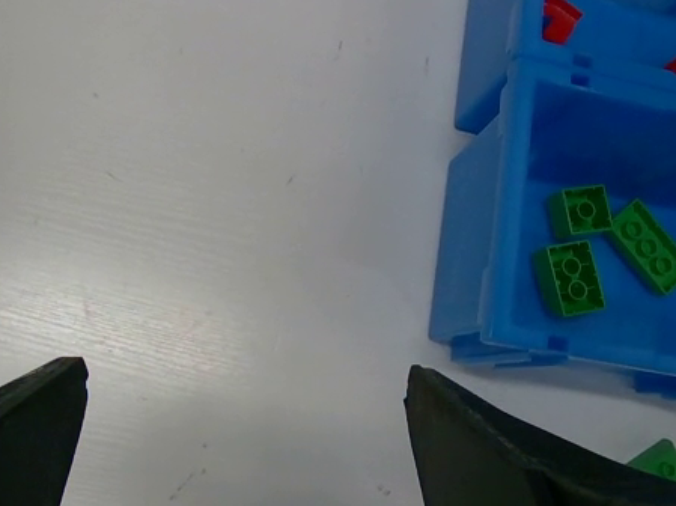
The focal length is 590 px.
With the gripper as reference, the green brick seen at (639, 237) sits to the right.
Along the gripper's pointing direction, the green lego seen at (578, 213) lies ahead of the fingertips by 22 cm.
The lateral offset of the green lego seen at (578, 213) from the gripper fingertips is 21 cm right.
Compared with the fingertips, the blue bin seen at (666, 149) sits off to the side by 24 cm right.
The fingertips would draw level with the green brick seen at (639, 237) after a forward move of 22 cm.
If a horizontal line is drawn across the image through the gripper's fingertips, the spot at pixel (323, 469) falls below it.
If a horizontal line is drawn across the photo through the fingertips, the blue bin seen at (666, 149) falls above it.
